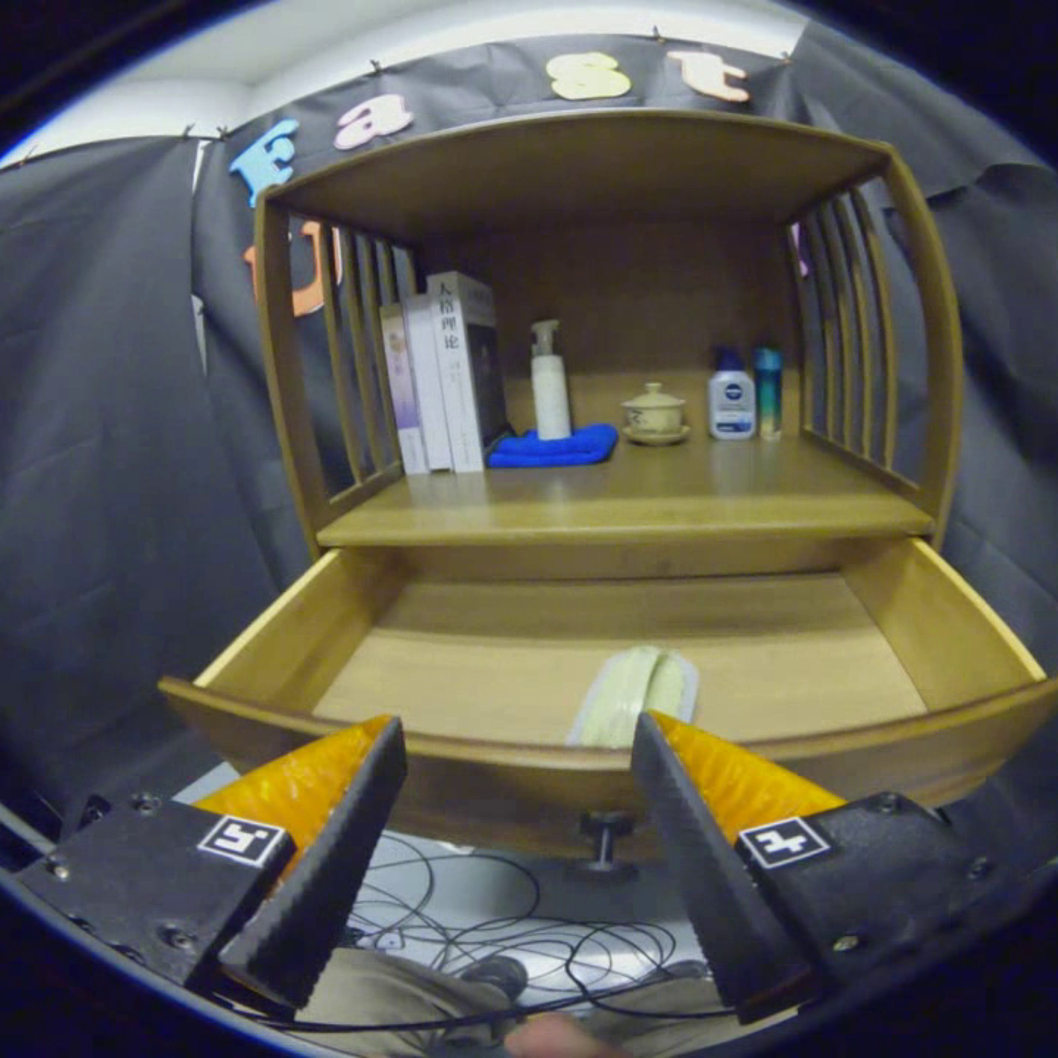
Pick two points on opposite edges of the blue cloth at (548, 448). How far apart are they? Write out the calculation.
True size ≈ 14.7 cm
Opposite edges: (490, 455), (615, 441)
Size in pixels = √((615 - 490)² + (455 - 441)²) = 126 px
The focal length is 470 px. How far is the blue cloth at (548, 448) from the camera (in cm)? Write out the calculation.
Depth = focal length · true size / size in pixels = 470 · 14.7 / 126 = 54.8 cm
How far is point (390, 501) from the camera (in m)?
0.460
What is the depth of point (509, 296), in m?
0.555
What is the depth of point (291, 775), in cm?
9.4
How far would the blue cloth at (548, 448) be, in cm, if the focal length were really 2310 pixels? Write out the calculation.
Depth = focal length · true size / size in pixels = 2310 · 14.7 / 126 = 269.5 cm
